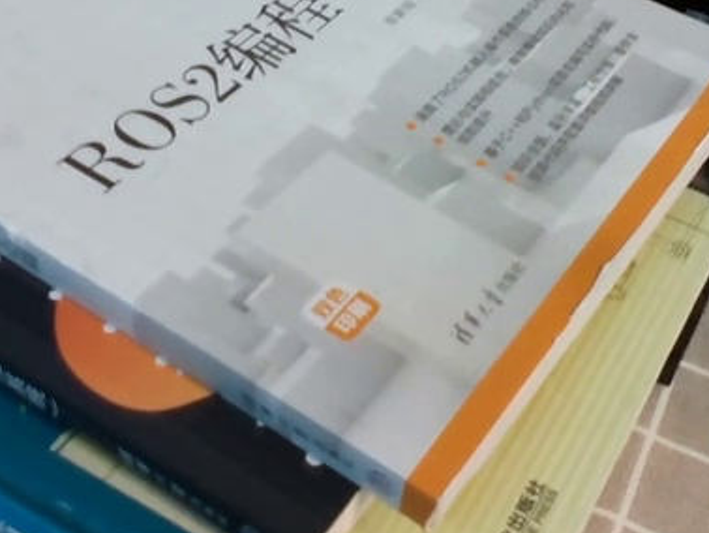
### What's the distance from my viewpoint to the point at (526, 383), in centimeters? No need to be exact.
26 centimeters.

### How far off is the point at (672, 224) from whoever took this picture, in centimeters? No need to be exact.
34 centimeters.

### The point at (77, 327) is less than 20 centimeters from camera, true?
No.

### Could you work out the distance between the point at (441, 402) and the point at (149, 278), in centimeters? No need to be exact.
7 centimeters.

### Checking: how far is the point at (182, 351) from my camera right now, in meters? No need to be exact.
0.26 meters.

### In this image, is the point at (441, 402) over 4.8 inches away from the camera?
Yes.

